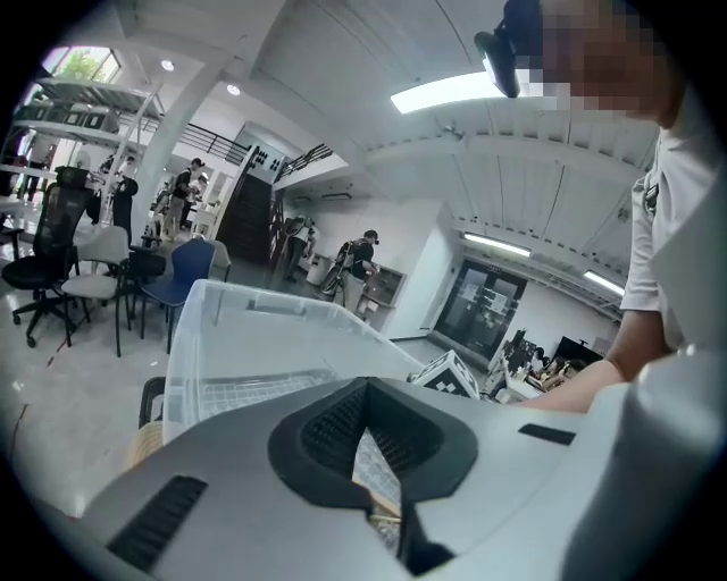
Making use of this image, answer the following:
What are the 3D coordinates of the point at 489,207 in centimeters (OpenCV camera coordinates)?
(202.6, -134.9, 222.3)

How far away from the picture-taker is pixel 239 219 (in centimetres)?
432.1

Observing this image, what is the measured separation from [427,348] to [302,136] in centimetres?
751.3

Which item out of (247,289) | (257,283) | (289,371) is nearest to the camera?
(247,289)

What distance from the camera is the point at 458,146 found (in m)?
1.34

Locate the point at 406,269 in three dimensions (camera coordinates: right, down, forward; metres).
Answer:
(0.772, -0.381, 2.979)

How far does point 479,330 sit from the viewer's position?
386.7 cm

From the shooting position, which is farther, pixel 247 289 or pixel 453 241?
pixel 453 241

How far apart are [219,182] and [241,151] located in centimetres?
161.1

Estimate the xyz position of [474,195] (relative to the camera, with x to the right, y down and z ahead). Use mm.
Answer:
(1726, -1477, 2178)

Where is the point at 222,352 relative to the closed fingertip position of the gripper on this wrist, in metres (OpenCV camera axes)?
(-0.369, 0.105, 0.245)

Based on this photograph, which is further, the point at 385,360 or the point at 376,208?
the point at 376,208

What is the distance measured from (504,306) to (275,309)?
493.4 centimetres

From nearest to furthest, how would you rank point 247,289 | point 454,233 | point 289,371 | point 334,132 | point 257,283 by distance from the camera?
point 247,289
point 289,371
point 334,132
point 257,283
point 454,233

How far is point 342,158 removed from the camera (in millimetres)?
2290

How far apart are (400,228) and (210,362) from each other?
3320 mm

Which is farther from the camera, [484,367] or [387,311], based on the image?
[484,367]

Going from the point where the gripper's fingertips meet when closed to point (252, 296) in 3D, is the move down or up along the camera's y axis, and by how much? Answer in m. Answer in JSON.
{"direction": "up", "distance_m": 0.039}

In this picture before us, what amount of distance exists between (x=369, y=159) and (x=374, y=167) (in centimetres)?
26.1

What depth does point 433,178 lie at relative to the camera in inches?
90.06

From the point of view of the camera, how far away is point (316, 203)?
524.5 cm

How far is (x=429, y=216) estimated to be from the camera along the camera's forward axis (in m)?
2.81

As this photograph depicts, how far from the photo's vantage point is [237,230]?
4.21m

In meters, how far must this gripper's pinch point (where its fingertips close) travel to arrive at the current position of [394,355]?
0.35

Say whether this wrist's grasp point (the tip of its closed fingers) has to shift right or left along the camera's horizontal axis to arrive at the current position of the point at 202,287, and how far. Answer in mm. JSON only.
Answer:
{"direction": "left", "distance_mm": 347}

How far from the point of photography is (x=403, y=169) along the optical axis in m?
2.38

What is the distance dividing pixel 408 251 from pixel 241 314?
295.5 centimetres
